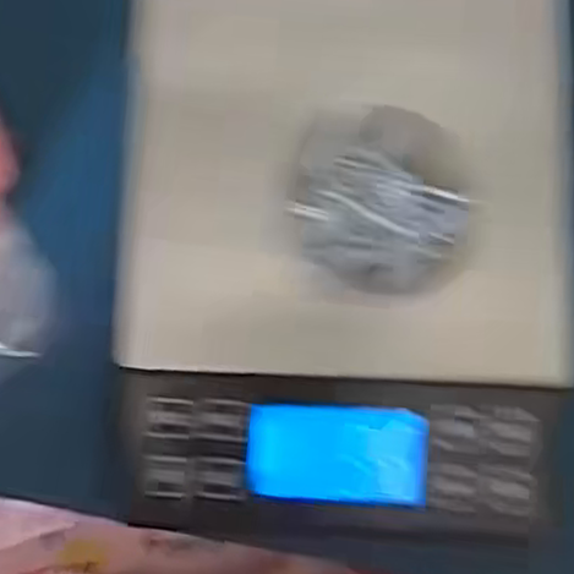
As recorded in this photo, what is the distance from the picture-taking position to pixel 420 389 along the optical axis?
0.332 metres

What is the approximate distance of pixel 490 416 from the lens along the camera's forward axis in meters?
0.331

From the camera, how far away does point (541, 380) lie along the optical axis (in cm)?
32.4

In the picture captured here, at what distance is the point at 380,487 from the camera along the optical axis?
1.093 ft

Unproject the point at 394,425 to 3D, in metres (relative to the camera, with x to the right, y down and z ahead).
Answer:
(0.039, 0.049, 0.331)

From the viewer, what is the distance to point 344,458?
0.331 meters

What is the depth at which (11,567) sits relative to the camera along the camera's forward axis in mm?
413

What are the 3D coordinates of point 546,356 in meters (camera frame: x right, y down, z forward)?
(0.092, 0.024, 0.324)

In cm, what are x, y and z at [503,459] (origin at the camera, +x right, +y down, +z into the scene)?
(7.8, 6.2, 33.3)

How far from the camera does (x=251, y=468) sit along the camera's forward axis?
330 mm

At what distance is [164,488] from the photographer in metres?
0.331

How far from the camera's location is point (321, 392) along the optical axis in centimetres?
33.4
